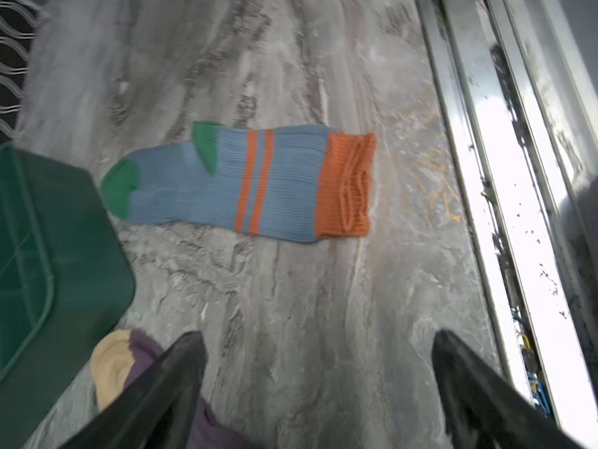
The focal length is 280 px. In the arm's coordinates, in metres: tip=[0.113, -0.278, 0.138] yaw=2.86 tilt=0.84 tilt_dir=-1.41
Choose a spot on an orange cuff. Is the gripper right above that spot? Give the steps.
Orange cuff: pixel (344, 179)
Where the gripper would land: (394, 310)
Gap right in the picture ≈ -0.030 m
Gap up in the picture ≈ 0.093 m
Picture right, in the arm's axes = (cos(yaw), sin(yaw)) = (cos(2.86), sin(2.86)) = (-0.961, 0.278)
Picture up, in the arm's axes = (-sin(yaw), cos(yaw)) = (-0.278, -0.961)
Move = gap right × picture right + gap up × picture up = -0.030 × (-0.961, 0.278) + 0.093 × (-0.278, -0.961) = (0.003, -0.098) m
Goal = tip + move = (0.113, -0.278) + (0.003, -0.098) = (0.116, -0.376) m
Distance to move = √(0.003² + (-0.098)²) = 0.098 m
Lined up (within 0.02 m)? 0.098 ≥ 0.02, so no
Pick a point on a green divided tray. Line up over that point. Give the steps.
Green divided tray: pixel (46, 313)
Where the gripper would land: (394, 310)
Gap right in the picture ≈ -0.269 m
Gap up in the picture ≈ -0.004 m
Picture right, in the arm's axes = (cos(yaw), sin(yaw)) = (cos(2.86), sin(2.86)) = (-0.961, 0.278)
Picture up, in the arm's axes = (-sin(yaw), cos(yaw)) = (-0.278, -0.961)
Move = gap right × picture right + gap up × picture up = -0.269 × (-0.961, 0.278) + (-0.004) × (-0.278, -0.961) = (0.260, -0.071) m
Goal = tip + move = (0.113, -0.278) + (0.260, -0.071) = (0.373, -0.349) m
Distance to move = √(0.260² + (-0.071)²) = 0.270 m
Lined up already (within 0.02 m)? 0.270 ≥ 0.02, so no
